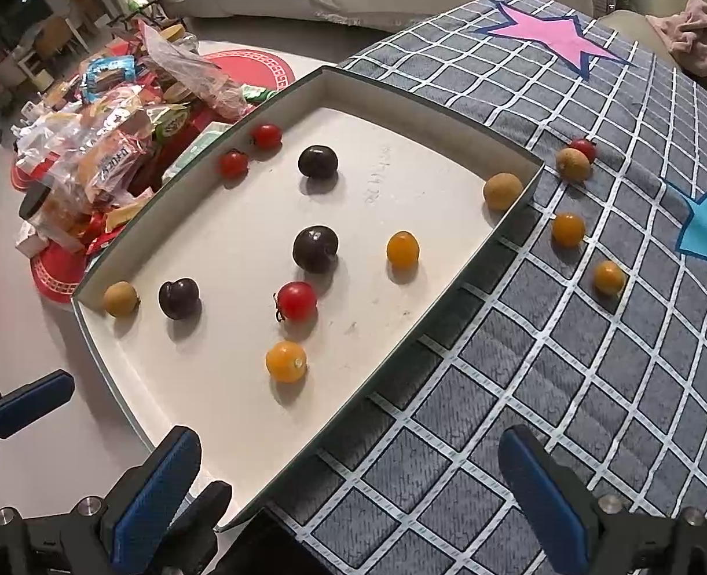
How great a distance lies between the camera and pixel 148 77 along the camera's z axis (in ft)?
2.182

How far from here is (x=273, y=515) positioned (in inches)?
6.51

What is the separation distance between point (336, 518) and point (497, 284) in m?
0.164

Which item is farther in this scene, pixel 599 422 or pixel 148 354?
pixel 148 354

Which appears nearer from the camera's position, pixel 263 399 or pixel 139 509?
pixel 139 509

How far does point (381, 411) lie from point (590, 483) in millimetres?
133

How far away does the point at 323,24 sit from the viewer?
1.345 m

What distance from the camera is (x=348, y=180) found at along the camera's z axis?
250mm

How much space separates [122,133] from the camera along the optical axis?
0.487 meters

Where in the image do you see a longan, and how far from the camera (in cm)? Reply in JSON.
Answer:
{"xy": [573, 163], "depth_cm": 21.5}

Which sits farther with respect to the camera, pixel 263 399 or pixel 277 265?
pixel 277 265

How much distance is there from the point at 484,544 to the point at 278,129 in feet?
1.057

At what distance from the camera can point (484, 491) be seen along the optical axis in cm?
15.7

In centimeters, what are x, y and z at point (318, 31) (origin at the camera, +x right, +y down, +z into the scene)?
(-15.2, -119.8, 133.9)

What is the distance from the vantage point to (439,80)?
298 mm

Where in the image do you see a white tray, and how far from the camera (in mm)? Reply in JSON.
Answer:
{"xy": [219, 425], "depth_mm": 190}

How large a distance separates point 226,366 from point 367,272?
0.104m

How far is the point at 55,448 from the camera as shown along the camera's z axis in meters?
0.756

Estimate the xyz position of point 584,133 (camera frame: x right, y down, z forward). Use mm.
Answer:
(206, -146, 251)
